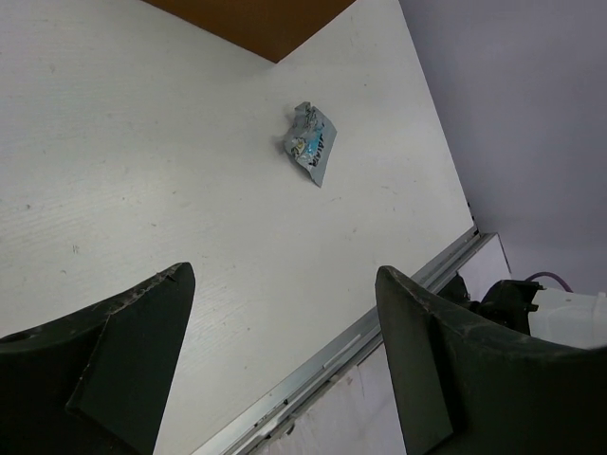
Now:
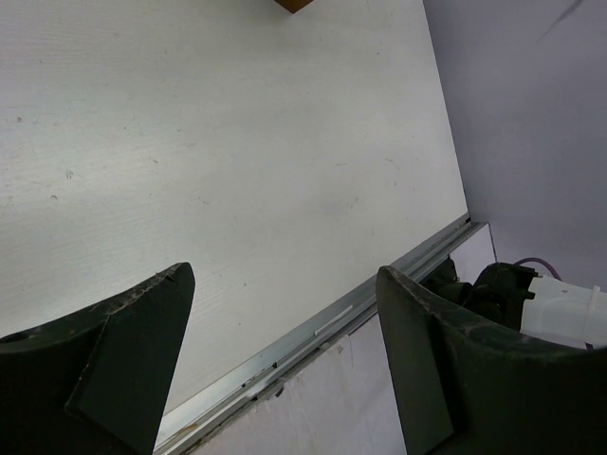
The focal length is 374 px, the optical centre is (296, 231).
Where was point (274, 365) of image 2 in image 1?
[285, 402]
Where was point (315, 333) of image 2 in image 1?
[324, 366]
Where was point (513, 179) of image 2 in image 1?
[517, 188]
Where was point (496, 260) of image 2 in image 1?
[510, 269]
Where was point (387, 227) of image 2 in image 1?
[389, 253]
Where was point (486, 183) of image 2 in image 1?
[490, 194]
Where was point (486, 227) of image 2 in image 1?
[495, 237]
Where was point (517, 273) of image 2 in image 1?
[521, 288]
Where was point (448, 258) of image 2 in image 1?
[456, 275]
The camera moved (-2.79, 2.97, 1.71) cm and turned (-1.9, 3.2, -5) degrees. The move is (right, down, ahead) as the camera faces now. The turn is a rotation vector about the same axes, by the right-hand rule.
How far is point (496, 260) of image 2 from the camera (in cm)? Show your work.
Same point in image 1: (510, 269)
Lens distortion: small
Corrected for the turn = (510, 269) rotated by (1.9, -3.2, 5) degrees = (479, 273)
Shift in x = 479 - 496 = -17 px
Pixels from centre = 479 - 296 = 183 px
Depth = (focal length * move right - pixels from centre * move ahead) / shift = (374 * (-2.79) - 183 * 1.71) / (-17) = (-1043.46 - 312.93) / (-17) = -1356.39 / (-17) = 79.8 cm
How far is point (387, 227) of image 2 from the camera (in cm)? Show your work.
Same point in image 1: (389, 253)
Lens distortion: small
Corrected for the turn = (389, 253) rotated by (1.9, -3.2, 5) degrees = (365, 247)
Shift in x = 365 - 387 = -22 px
Pixels from centre = 365 - 296 = 69 px
Depth = (focal length * move right - pixels from centre * move ahead) / shift = (374 * (-2.79) - 69 * 1.71) / (-22) = (-1043.46 - 117.99) / (-22) = -1161.45 / (-22) = 52.8 cm
